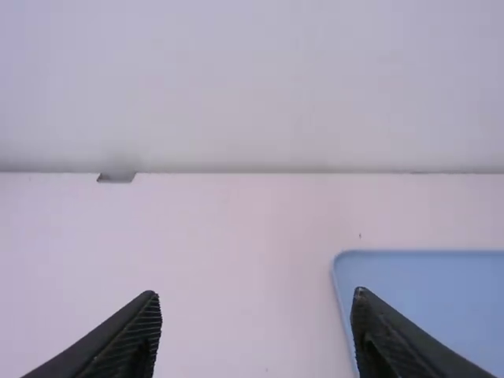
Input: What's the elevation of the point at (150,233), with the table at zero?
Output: approximately 0.0 centimetres
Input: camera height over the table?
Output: approximately 33.1 centimetres
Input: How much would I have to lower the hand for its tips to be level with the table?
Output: approximately 24.5 centimetres
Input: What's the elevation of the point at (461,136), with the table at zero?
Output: approximately 6.8 centimetres
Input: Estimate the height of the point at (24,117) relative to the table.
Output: approximately 9.9 centimetres
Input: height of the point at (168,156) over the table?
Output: approximately 2.1 centimetres
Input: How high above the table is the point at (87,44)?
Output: approximately 21.7 centimetres
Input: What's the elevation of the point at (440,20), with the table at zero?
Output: approximately 25.6 centimetres
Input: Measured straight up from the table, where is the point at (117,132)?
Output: approximately 6.9 centimetres
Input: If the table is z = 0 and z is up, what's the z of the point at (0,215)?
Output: approximately 0.0 centimetres
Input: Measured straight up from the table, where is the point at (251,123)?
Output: approximately 8.9 centimetres
